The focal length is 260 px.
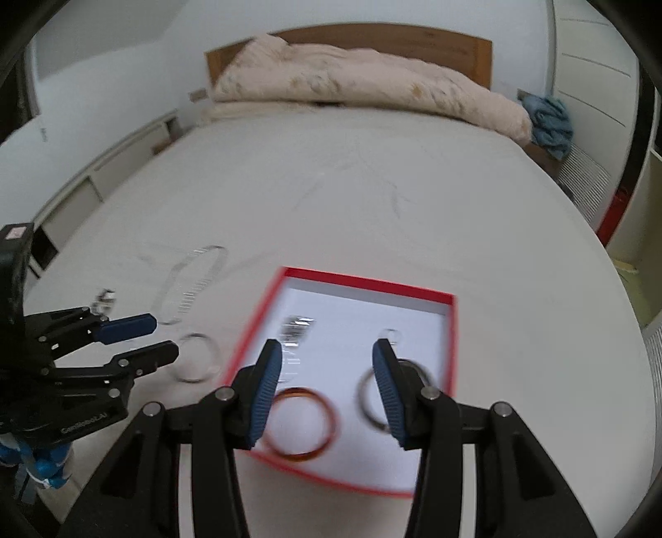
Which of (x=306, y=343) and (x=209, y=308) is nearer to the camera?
(x=306, y=343)

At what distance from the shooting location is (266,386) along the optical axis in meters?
0.088

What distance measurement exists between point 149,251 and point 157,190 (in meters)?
0.352

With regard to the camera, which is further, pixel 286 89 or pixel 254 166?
pixel 286 89

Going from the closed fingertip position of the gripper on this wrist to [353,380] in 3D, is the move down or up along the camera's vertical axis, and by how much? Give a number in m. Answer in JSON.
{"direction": "down", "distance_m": 0.066}

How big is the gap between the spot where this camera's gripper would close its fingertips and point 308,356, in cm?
14.4

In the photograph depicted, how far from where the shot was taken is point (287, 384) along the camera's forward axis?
0.243 meters

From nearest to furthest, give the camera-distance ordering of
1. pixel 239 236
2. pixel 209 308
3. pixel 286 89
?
pixel 209 308, pixel 239 236, pixel 286 89

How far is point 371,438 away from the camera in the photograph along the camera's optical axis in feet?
0.650

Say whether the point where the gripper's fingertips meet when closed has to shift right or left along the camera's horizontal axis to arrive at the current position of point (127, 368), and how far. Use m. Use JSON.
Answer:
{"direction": "left", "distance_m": 0.128}

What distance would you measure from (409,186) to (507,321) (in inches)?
13.01

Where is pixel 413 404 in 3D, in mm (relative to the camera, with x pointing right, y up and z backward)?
(28, -41, -72)

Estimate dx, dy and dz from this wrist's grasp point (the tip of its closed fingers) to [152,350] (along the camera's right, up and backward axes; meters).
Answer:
(-0.126, -0.015, -0.015)

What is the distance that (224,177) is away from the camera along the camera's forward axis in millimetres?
589

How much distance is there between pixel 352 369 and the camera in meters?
0.248

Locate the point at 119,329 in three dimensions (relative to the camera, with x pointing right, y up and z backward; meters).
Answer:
(-0.167, -0.041, -0.151)

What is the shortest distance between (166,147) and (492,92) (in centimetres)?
208.0

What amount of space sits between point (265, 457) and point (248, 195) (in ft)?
1.576

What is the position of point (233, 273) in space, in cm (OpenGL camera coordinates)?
(-13.7, 0.7, -35.4)

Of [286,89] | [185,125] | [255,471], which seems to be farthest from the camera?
[185,125]

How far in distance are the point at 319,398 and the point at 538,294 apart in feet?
1.106

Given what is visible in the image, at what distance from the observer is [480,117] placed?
803 millimetres

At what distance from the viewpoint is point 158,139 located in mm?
1439

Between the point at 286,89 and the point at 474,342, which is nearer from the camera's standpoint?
the point at 474,342

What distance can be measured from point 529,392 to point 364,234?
32.3 cm

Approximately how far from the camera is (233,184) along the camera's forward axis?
1.809ft

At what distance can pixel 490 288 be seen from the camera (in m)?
0.299
